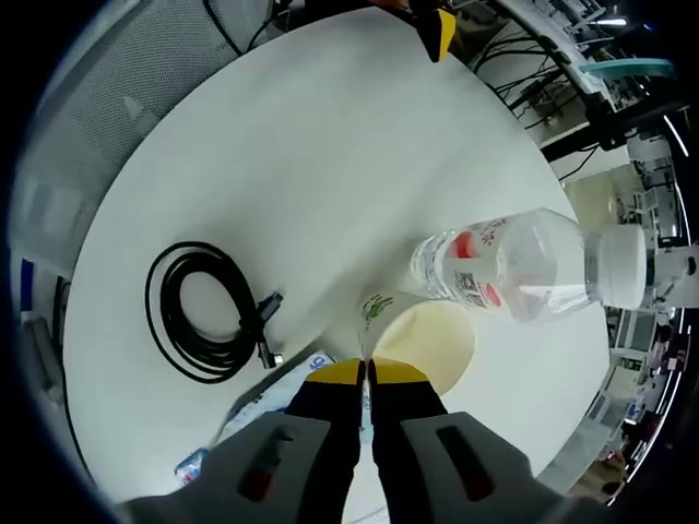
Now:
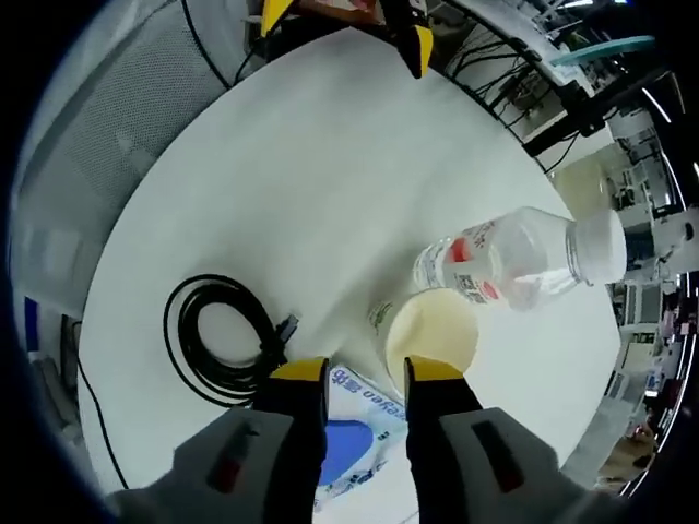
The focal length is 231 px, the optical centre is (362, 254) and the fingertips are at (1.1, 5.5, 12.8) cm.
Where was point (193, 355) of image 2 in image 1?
[173, 325]
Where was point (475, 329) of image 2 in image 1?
[472, 336]
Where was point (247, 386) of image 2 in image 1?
[223, 362]
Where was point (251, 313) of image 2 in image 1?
[233, 286]
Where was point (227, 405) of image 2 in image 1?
[202, 380]
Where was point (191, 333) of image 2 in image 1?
[173, 302]
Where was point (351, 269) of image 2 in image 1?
[345, 252]
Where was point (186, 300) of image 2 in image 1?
[170, 267]
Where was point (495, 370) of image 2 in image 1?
[485, 379]
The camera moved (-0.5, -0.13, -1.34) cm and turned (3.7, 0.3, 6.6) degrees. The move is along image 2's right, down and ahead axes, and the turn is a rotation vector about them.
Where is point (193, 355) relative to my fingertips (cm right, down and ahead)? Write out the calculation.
In image 1: (173, 325)
Lens distortion: too large to triangulate
Depth: about 15.3 cm
Right of the camera: about -15.4 cm
Down from the camera: about 9.3 cm
From the fingertips = (right, down, depth) - fingertips = (-15.4, 9.3, 15.3) - (1.1, 5.5, 12.8) = (-16.5, 3.8, 2.5) cm
If I closed now, would that point be between the fingertips? no
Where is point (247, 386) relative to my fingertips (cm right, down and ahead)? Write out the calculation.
In image 1: (223, 362)
Lens distortion: too large to triangulate
Depth: about 15.9 cm
Right of the camera: about -10.1 cm
Down from the camera: about 11.6 cm
From the fingertips = (right, down, depth) - fingertips = (-10.1, 11.6, 15.9) - (1.1, 5.5, 12.8) = (-11.2, 6.1, 3.1) cm
If I closed now, would that point be between the fingertips? no
